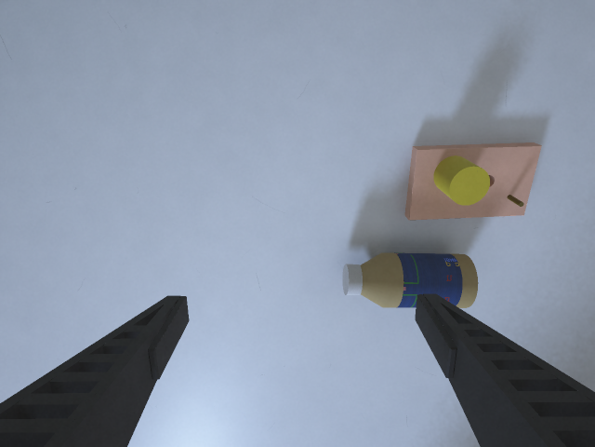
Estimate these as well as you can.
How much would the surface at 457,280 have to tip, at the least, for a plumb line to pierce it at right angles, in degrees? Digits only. 33
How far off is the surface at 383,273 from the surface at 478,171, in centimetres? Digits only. 11.9
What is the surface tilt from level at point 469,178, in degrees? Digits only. 0
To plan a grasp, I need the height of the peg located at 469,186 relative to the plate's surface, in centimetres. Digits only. 3.4
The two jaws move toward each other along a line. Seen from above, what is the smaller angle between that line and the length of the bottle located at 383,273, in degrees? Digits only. 4
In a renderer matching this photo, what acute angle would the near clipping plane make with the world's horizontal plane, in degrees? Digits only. 25
